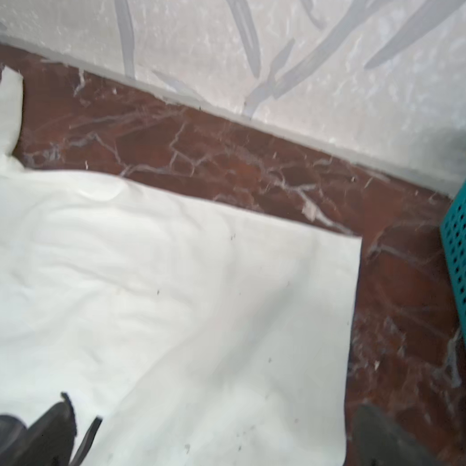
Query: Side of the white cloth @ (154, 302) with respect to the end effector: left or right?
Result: It's left for the white cloth @ (154, 302).
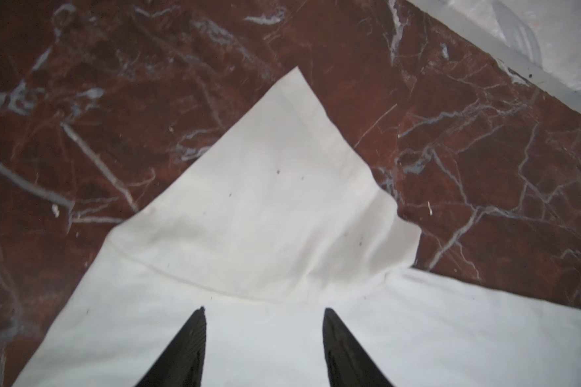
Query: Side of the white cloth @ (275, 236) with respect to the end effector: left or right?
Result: It's right for the white cloth @ (275, 236).
